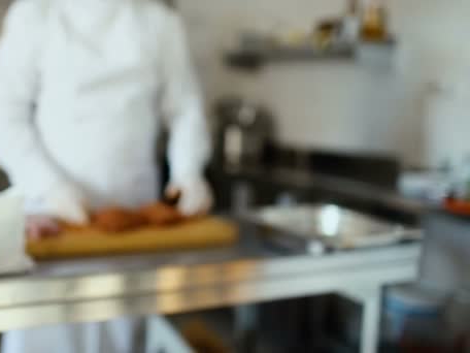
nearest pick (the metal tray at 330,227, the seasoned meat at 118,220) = seasoned meat
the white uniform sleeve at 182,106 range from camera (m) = 2.8
